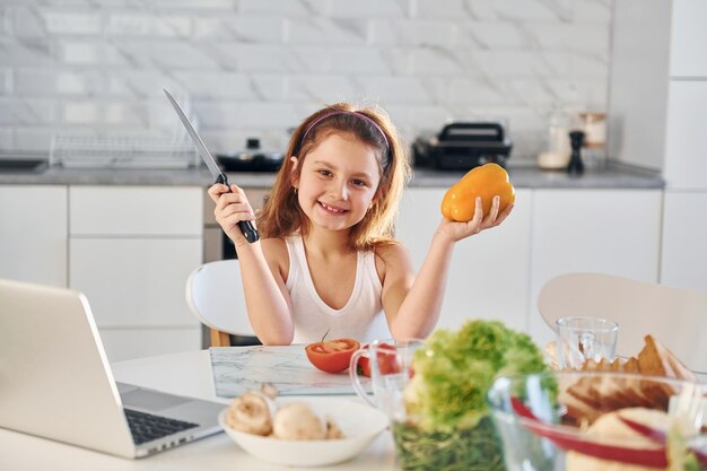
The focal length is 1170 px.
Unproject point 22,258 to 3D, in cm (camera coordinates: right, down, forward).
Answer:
(-107, 7, 377)

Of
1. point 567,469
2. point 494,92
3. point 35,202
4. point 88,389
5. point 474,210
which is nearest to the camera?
point 567,469

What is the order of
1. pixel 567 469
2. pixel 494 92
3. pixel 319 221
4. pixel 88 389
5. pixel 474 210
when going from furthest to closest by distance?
pixel 494 92
pixel 319 221
pixel 474 210
pixel 88 389
pixel 567 469

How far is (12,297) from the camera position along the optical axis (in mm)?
1397

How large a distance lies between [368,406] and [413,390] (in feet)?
1.02

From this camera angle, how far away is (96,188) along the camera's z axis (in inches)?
147

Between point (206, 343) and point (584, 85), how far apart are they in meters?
1.78

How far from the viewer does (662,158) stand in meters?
4.02

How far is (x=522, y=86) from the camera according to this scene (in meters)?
4.48

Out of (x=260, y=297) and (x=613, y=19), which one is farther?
(x=613, y=19)

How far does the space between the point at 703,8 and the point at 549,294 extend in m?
1.82

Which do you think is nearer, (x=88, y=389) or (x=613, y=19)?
(x=88, y=389)

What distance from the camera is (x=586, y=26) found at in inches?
176

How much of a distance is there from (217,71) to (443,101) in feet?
2.83

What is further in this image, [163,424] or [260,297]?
[260,297]

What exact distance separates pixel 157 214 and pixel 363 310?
1431 mm

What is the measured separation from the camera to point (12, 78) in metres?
4.25

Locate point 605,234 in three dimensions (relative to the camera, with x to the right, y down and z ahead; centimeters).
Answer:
(86, 0, 396)

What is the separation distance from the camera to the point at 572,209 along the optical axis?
3.93 meters

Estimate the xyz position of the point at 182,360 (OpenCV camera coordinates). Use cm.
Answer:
(-29, 21, 198)

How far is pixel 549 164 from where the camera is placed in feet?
14.2

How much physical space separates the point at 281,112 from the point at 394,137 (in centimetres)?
188

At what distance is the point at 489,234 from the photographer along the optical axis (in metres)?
3.90
